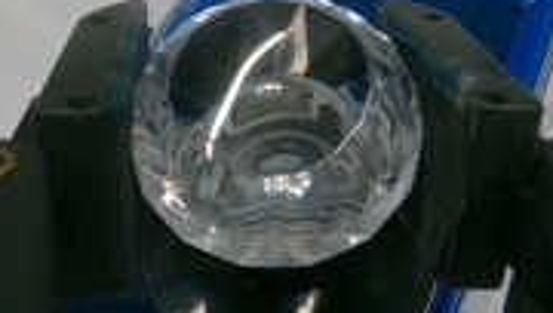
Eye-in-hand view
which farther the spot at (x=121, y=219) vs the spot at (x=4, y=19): the spot at (x=4, y=19)
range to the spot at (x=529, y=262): 8.5 centimeters
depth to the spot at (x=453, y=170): 8.7 centimeters
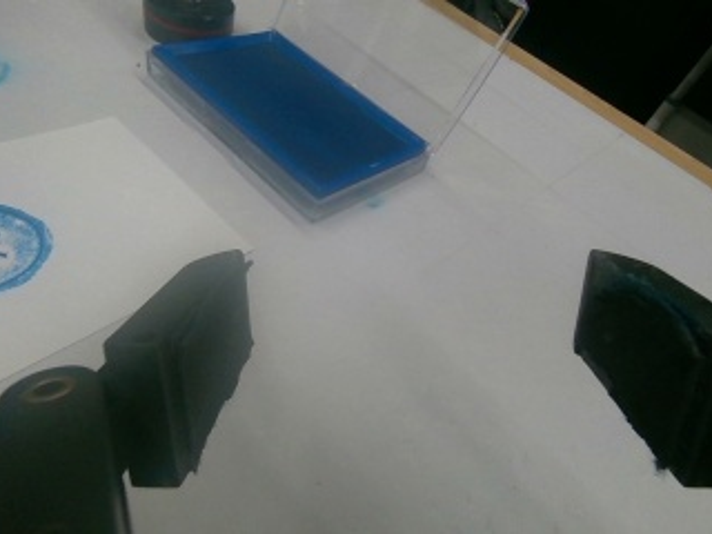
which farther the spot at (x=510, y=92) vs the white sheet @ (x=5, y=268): the spot at (x=510, y=92)
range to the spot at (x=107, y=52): 27.1 centimeters
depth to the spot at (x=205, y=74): 25.5 centimeters
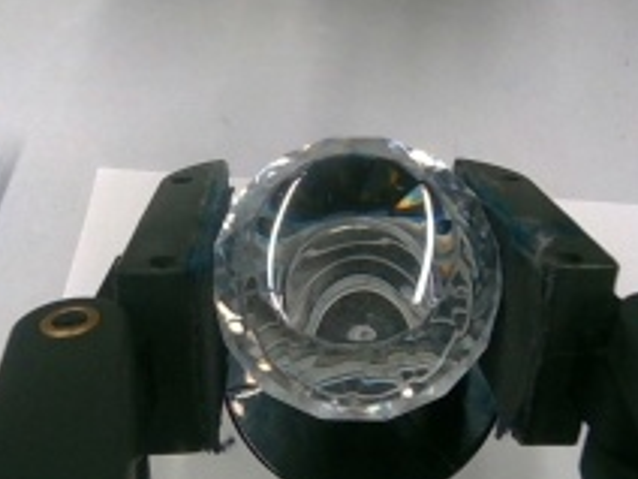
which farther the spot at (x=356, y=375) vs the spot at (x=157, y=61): the spot at (x=157, y=61)
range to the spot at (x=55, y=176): 17.6 centimeters
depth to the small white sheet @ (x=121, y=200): 17.2 centimeters
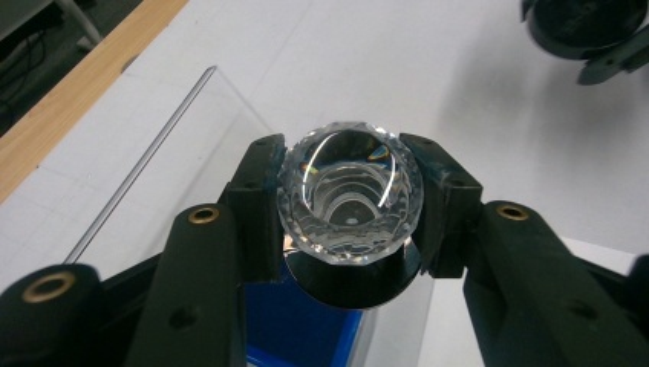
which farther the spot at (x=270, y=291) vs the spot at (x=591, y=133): the spot at (x=591, y=133)
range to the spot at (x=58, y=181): 27.9 centimeters
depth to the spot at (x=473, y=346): 18.5 centimeters
